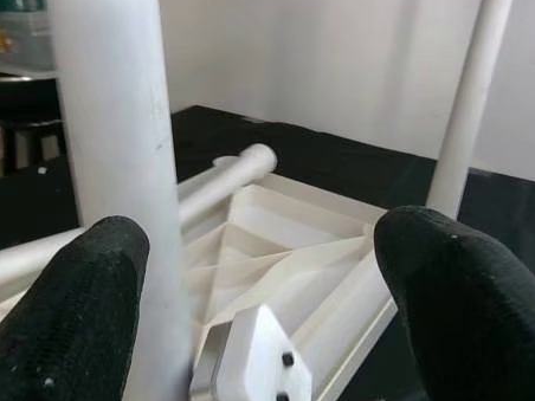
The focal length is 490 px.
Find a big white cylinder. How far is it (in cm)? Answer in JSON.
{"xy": [448, 185], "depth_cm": 56.2}
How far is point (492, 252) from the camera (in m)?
0.07
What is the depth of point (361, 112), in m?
0.85
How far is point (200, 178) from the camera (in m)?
0.63
